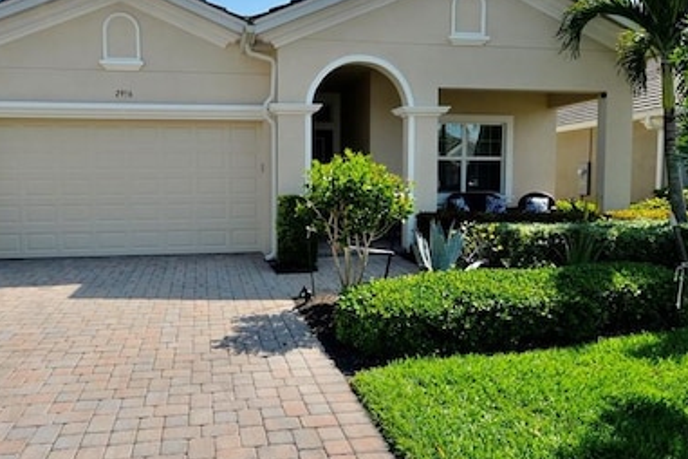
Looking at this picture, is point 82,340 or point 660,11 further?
point 660,11

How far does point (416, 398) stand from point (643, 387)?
5.91 feet

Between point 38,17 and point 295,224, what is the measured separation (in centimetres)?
617

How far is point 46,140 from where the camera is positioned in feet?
33.3

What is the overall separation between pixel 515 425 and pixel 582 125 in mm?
16182

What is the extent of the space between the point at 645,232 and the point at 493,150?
644 centimetres

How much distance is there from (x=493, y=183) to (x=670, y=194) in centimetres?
547

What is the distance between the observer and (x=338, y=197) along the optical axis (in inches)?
257

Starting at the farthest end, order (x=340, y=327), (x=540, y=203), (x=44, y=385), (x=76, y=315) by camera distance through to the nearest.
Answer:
(x=540, y=203)
(x=76, y=315)
(x=340, y=327)
(x=44, y=385)

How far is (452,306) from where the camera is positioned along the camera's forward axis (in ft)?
17.7

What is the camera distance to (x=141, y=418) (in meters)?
3.99

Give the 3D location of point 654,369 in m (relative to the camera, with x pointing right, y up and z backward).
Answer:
(2.62, -1.19, -4.95)

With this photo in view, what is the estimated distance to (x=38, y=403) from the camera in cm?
417

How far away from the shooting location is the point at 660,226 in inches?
328

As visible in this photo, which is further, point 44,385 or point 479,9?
point 479,9

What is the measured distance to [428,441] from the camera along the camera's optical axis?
359 centimetres

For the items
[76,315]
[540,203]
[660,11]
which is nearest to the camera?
[76,315]

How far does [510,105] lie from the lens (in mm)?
13952

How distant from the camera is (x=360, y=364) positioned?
5.20 meters

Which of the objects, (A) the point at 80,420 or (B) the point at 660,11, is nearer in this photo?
(A) the point at 80,420

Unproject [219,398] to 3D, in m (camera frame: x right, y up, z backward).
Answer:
(-1.01, -1.35, -4.35)

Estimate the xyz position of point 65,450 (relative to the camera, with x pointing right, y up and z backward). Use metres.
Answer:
(-1.83, -1.45, -3.49)

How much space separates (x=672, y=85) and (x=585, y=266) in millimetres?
4320
